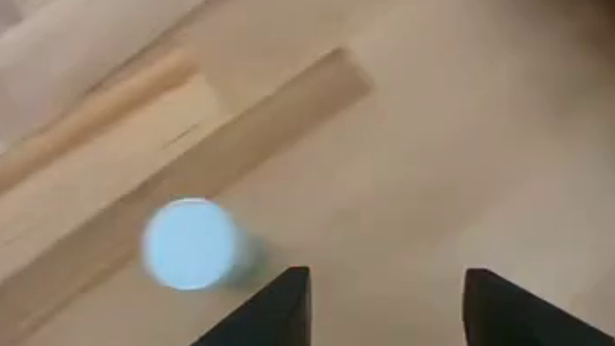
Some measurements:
Input: From where this photo was taken, how far away is the spot at 550,263?
Output: About 21 centimeters from the camera.
Input: So how far away from us is the spot at 340,89 in this picture?
Output: Estimated at 23 centimeters.
Input: Length of the straight line joining the spot at 310,225 and the spot at 340,89?
Output: Straight line: 6 centimeters.
Input: 10 centimeters: is the spot at 310,225 farther than that from the camera?
Output: yes
Input: Using depth, how far is the spot at 550,263 from the spot at 402,159?
Output: Roughly 7 centimeters in a straight line.
Input: What's the range from the camera to the spot at 585,172?
Output: About 22 centimeters from the camera.
